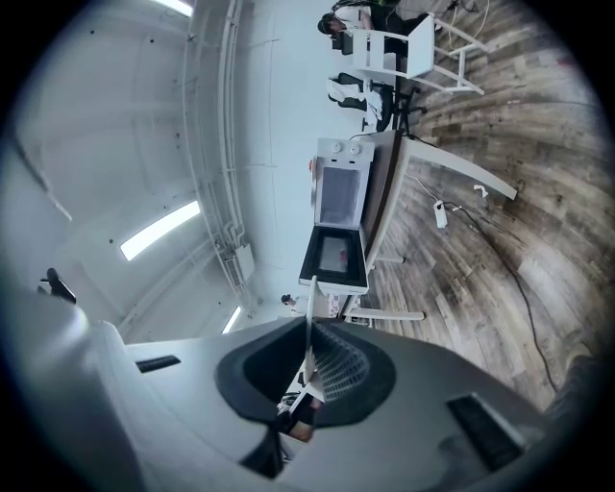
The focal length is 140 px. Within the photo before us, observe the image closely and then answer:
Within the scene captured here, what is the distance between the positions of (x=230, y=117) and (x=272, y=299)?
201.02 inches

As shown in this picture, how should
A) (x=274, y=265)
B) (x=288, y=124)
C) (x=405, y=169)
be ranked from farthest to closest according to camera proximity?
(x=274, y=265), (x=288, y=124), (x=405, y=169)

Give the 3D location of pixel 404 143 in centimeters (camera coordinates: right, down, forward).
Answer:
(30.5, -31.8, 36.0)

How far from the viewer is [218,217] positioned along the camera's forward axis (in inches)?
106.93

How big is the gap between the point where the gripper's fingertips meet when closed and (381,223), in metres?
0.54

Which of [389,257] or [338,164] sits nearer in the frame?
[338,164]

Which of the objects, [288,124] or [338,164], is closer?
[338,164]

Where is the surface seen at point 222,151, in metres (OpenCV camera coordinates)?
(-1.399, -1.496, 1.930)

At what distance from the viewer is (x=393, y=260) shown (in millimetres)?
1536

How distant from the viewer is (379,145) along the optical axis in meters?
0.49

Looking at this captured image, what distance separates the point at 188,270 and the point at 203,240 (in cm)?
68.4

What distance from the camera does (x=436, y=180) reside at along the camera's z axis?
0.99 m

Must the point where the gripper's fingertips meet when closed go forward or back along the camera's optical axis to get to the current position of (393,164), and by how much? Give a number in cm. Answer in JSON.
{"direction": "forward", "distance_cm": 28.3}

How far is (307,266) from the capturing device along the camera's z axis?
522mm

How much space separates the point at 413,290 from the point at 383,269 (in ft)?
2.78

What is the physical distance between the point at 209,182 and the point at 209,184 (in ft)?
0.13

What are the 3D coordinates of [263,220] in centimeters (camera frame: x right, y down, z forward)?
(-100.1, -50.8, 315.2)

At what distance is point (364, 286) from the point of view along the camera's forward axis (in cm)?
45.3

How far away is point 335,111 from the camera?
1794mm

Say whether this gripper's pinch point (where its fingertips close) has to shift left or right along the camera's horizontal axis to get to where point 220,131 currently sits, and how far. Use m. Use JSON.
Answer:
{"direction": "left", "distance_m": 1.384}

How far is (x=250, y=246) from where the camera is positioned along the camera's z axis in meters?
3.65

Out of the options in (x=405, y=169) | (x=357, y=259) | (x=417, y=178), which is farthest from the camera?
(x=417, y=178)

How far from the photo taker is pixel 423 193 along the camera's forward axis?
3.966 feet

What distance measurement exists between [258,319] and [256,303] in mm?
611

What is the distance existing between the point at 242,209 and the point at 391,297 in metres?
3.26

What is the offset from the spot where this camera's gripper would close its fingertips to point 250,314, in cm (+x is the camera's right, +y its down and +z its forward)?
(-186.6, 225.3, 412.0)

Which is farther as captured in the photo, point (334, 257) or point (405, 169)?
point (334, 257)
